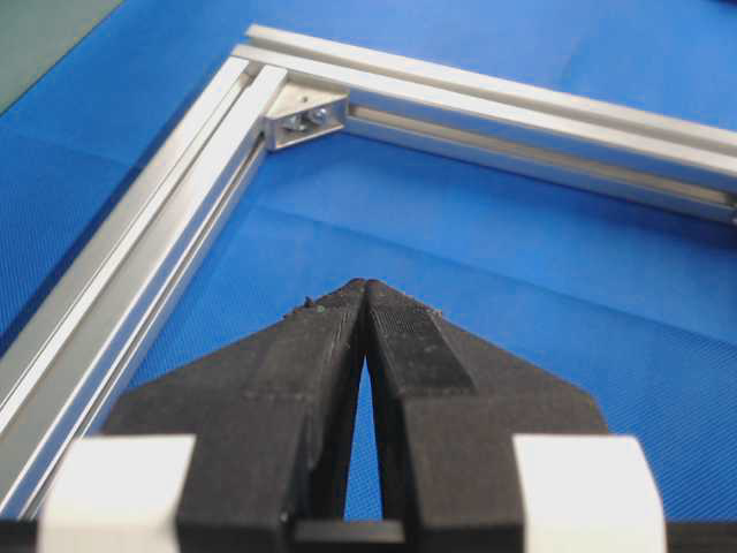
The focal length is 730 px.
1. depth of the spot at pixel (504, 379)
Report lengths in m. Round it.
Close to 0.08 metres.
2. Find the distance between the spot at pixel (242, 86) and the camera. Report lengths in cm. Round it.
I'd estimate 33 centimetres.
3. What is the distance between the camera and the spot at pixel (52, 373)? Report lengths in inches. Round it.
I'd say 9 inches.
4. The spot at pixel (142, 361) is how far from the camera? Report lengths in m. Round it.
Maybe 0.26 metres.
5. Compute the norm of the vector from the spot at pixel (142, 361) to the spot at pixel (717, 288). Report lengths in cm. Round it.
Close to 23 centimetres.
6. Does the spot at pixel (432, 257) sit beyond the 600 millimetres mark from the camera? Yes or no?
no
